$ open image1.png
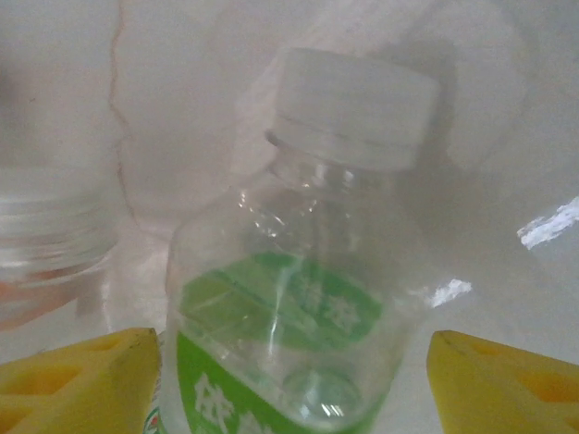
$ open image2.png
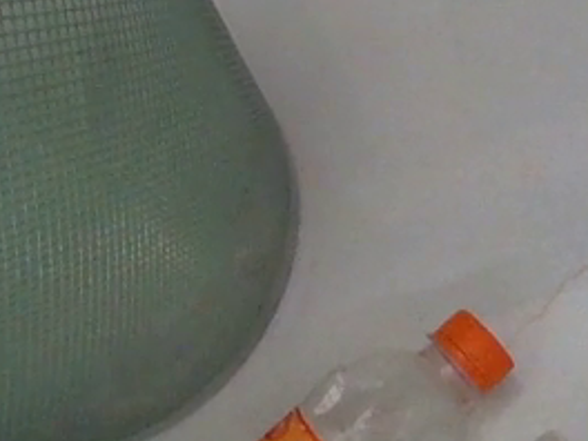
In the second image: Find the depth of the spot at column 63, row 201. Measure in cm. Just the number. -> 22.3
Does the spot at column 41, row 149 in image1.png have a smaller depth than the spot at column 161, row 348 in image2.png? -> yes
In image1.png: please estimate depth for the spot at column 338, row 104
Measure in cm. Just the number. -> 10.8
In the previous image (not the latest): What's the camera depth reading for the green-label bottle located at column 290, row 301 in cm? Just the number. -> 11.0
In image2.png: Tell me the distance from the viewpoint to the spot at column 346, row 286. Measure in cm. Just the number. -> 38.8
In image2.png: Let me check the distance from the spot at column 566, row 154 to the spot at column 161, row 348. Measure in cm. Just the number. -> 19.2
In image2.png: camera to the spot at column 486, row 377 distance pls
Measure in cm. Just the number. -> 32.5
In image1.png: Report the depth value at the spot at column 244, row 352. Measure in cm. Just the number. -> 10.7
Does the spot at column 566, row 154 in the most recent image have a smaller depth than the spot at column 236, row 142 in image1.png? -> no
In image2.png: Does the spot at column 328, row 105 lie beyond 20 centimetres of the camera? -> yes
